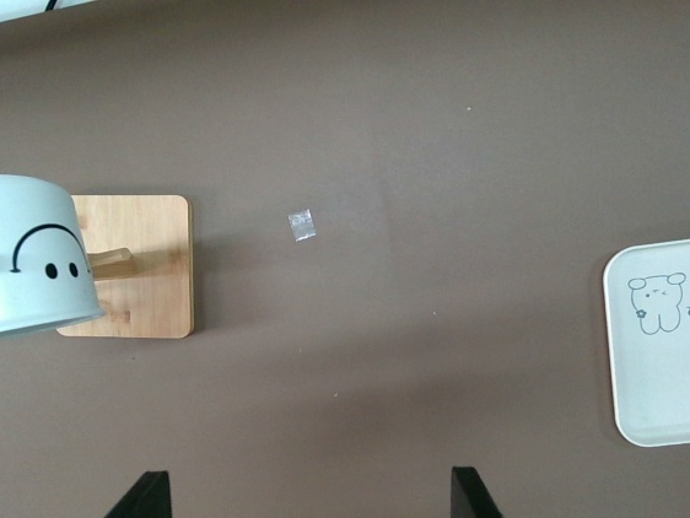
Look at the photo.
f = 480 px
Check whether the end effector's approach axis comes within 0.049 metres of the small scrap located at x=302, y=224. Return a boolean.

False

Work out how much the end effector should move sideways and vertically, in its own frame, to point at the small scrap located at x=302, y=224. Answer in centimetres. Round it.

Shift 4 centimetres to the left and 11 centimetres up.

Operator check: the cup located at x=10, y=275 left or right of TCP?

Left, judging by the image.

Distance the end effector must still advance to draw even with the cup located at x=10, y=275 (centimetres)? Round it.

About 10 centimetres.

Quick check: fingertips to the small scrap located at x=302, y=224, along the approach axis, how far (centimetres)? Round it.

37 centimetres or so.

